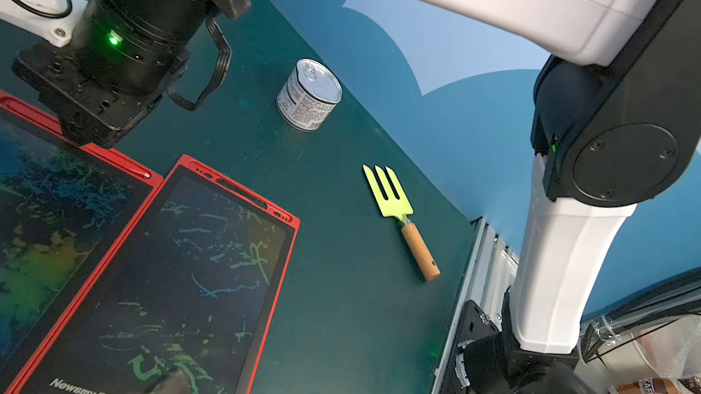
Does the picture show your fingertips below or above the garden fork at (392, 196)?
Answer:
below
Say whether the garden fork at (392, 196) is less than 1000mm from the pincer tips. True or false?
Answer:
true
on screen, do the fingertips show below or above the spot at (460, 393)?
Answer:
above
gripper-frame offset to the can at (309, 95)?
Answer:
74mm to the left, 35mm down and 384mm forward
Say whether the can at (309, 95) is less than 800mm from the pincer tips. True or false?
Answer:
true
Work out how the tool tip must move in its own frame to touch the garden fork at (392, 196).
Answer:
38mm to the right, 184mm down and 397mm forward
